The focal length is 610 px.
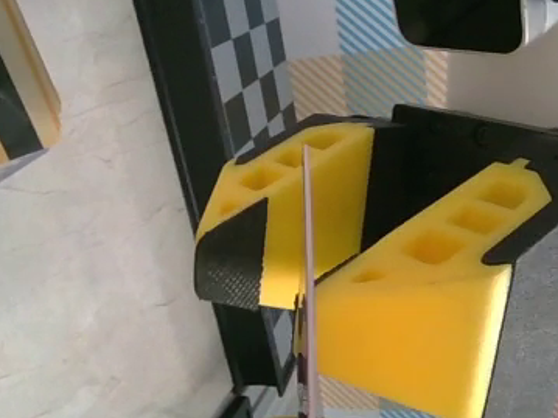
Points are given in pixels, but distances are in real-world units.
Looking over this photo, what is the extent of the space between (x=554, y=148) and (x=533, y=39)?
33 mm

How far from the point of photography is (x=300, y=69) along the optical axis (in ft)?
2.20

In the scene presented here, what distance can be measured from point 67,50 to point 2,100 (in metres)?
0.15

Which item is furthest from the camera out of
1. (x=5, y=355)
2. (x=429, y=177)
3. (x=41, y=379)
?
(x=41, y=379)

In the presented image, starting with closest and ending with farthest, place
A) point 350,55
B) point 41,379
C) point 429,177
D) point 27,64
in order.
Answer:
point 429,177, point 27,64, point 41,379, point 350,55

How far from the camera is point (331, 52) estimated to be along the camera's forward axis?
0.65m

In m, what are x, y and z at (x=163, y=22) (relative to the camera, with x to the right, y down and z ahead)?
(-0.078, -0.126, 0.421)

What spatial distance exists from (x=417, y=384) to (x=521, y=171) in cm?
5.5

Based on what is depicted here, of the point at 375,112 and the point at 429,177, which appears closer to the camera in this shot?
the point at 429,177

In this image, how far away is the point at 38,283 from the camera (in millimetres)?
322

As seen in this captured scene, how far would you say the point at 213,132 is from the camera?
0.45m

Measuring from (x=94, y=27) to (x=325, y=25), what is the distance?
327 millimetres

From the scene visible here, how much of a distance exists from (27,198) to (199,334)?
207 millimetres

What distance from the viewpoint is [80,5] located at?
14.39 inches

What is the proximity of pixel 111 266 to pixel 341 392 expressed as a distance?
0.46 meters

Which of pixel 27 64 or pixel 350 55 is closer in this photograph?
pixel 27 64

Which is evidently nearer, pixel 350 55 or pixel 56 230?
pixel 56 230

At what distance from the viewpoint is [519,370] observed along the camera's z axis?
0.12m

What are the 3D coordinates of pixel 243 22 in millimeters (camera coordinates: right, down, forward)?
(-28, -149, 492)

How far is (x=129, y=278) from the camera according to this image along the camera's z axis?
40.0 centimetres

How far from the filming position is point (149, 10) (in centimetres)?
41.9

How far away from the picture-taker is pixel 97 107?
0.38 metres

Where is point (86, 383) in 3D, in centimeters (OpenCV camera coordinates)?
(-11.0, 10.0, 35.3)
